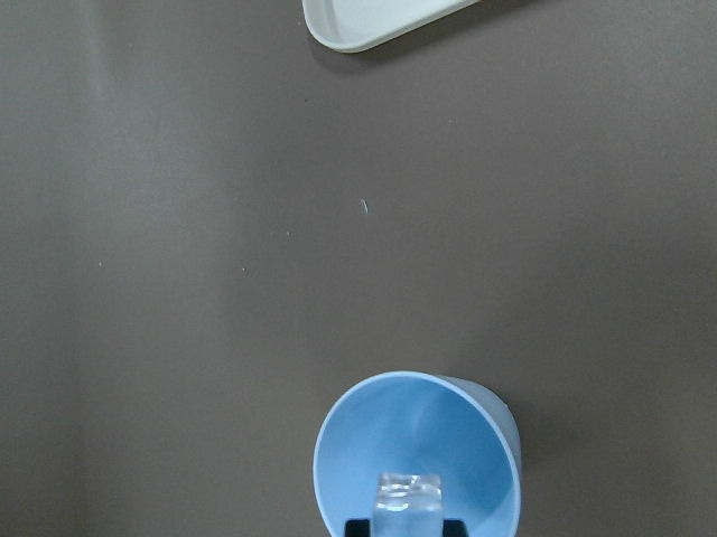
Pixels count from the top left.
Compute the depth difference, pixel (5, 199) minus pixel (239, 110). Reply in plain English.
Taking pixel (239, 110) as the reference, pixel (5, 199) is farther away by 3.5 inches.

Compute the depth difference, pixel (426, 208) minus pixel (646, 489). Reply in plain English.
Taking pixel (646, 489) as the reference, pixel (426, 208) is farther away by 2.2 inches.

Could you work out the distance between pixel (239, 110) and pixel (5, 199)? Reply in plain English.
The distance separating pixel (239, 110) and pixel (5, 199) is roughly 9.4 inches.

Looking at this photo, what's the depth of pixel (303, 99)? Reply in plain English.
Pixel (303, 99) is at a depth of 12.6 inches.

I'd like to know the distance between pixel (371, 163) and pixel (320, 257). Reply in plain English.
A straight line from pixel (371, 163) to pixel (320, 257) would be 2.4 inches long.

